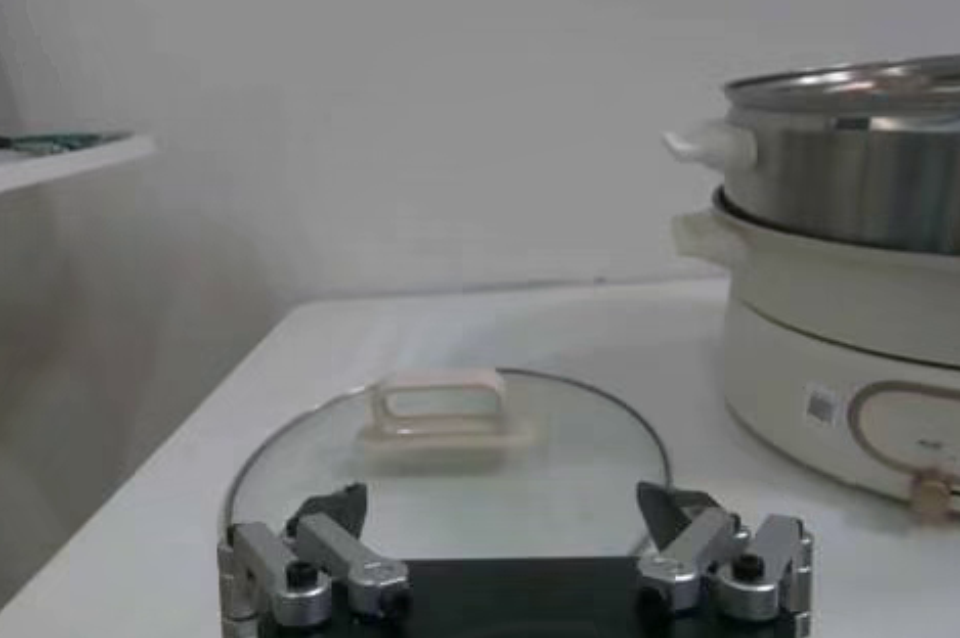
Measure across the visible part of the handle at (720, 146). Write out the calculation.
Physical span ≈ 5.2 cm
Edge pixels: (666, 146), (756, 146)
Span in the image = 756 − 666 = 90 px
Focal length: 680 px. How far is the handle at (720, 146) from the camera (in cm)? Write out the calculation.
Distance from the camera = focal length × physical span / span in the image = 680 × 5.2 / 90 = 39.3 cm
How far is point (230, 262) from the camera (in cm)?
81.3
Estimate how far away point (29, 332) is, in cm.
87.1
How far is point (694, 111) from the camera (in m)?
0.692
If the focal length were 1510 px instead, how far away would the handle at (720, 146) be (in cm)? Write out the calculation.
Distance from the camera = focal length × physical span / span in the image = 1510 × 5.2 / 90 = 87.2 cm
